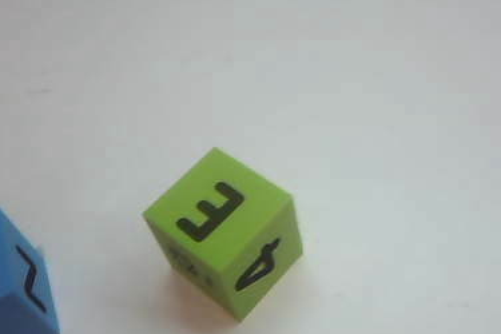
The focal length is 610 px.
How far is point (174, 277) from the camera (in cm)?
31.5
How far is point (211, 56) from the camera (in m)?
0.418
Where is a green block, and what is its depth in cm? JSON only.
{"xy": [225, 225], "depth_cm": 27.0}
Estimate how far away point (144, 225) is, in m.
0.337
